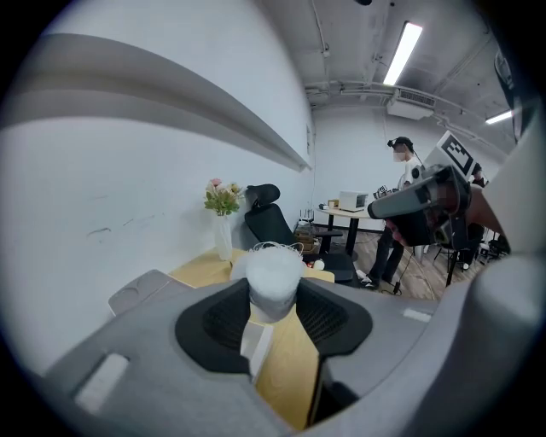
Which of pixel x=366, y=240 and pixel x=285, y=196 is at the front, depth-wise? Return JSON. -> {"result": "pixel x=285, y=196"}
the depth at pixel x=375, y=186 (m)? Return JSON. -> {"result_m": 2.59}
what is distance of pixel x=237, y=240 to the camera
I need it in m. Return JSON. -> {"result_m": 0.89}
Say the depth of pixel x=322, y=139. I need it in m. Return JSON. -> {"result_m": 2.89}
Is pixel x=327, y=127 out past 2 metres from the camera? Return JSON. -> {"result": true}
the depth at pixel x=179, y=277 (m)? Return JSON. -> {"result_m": 0.42}
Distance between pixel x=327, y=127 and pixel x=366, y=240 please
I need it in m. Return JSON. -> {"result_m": 2.90}
